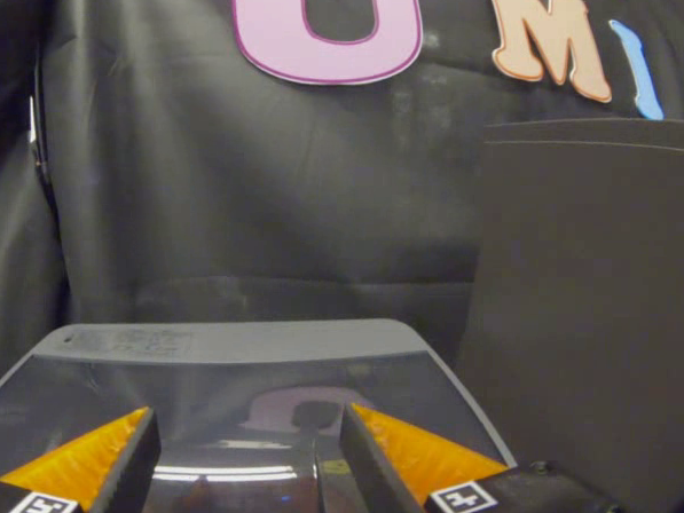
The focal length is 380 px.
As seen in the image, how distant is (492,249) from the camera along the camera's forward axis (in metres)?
0.279

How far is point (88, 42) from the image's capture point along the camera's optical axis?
0.311m

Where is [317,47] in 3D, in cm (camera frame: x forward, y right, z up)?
(40.8, -1.4, 30.2)

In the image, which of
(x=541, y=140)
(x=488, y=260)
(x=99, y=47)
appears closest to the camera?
(x=541, y=140)

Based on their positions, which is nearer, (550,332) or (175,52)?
(550,332)

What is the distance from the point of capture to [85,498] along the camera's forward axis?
0.061 meters

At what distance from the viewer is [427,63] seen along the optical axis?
1.412ft

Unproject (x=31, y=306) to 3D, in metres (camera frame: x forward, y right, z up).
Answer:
(0.312, -0.342, -0.065)

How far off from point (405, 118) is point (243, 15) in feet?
0.856

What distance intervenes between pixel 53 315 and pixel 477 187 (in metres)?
0.584

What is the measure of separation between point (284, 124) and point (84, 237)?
0.291 m

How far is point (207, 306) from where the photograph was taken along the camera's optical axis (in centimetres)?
47.4

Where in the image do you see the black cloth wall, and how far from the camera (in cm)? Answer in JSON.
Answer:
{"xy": [245, 182], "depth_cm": 44.7}

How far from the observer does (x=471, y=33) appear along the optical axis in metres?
0.417

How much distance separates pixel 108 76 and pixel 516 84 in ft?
1.821

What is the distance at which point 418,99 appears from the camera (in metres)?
0.448

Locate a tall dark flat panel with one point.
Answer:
[624, 296]

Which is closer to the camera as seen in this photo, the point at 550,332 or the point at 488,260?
the point at 550,332

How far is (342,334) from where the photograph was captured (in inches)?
12.98
